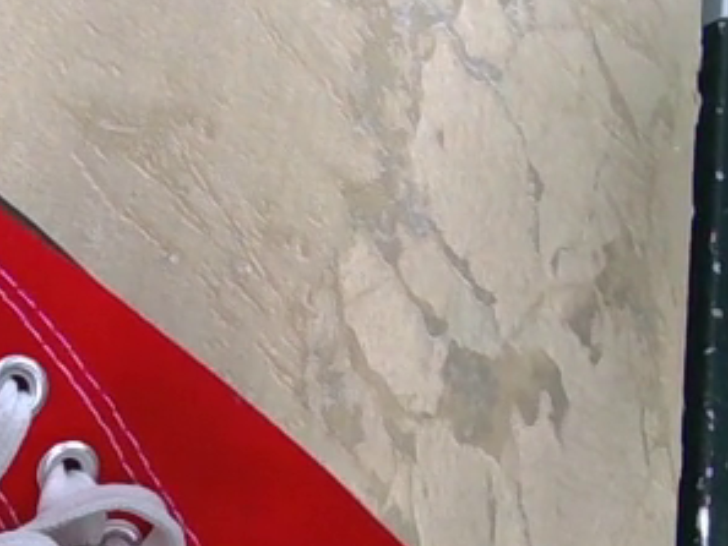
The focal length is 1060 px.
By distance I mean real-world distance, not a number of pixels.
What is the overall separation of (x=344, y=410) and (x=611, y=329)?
0.11 metres

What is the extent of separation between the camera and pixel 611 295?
32.1 centimetres

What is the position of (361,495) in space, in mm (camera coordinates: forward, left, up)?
(237, 1, -50)

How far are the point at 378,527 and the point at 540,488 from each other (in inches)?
4.19

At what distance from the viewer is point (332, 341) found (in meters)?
0.24

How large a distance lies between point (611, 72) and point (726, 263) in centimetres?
6.9

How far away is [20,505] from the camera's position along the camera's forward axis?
14.1cm

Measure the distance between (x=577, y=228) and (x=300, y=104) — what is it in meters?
0.10

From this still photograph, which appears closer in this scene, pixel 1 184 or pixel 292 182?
pixel 1 184

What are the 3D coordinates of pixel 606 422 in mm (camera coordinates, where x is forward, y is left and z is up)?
(305, -64, -41)

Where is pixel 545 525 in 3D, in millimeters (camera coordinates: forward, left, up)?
(278, -45, -64)

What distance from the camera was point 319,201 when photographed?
0.824 feet

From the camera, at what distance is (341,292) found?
0.816ft

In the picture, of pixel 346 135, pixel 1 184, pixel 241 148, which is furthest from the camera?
pixel 346 135

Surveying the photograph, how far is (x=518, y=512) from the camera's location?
27.1cm

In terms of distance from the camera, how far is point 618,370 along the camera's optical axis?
1.032 ft

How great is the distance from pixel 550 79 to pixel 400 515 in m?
0.14

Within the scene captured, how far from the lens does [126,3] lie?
0.23 metres

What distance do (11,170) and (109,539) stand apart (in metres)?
0.08

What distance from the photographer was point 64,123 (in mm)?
207

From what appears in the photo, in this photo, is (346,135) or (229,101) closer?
(229,101)

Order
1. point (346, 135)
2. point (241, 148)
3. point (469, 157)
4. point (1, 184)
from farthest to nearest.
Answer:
point (469, 157) → point (346, 135) → point (241, 148) → point (1, 184)

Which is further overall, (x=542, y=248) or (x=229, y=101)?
(x=542, y=248)
